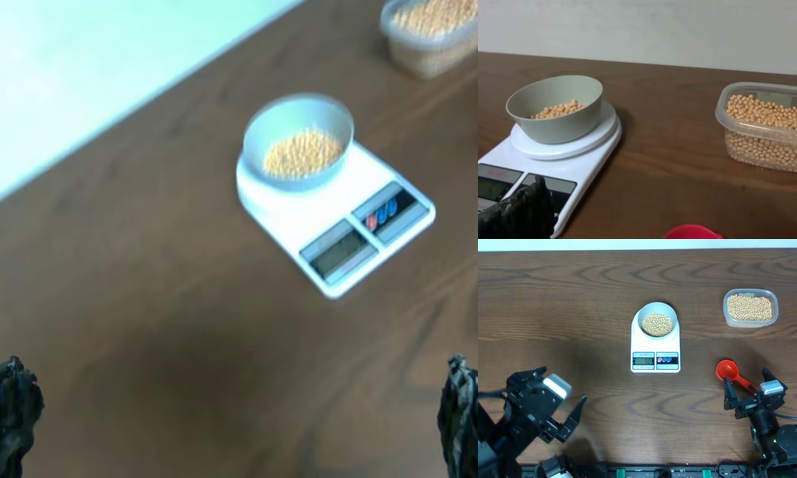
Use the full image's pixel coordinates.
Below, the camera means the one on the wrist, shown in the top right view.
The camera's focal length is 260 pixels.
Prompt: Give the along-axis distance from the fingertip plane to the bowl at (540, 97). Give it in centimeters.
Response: 28.1 cm from the fingertips.

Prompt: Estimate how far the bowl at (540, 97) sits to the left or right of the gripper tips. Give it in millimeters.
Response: Just about 199 mm to the left.

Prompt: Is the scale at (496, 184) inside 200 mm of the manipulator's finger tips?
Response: Nope

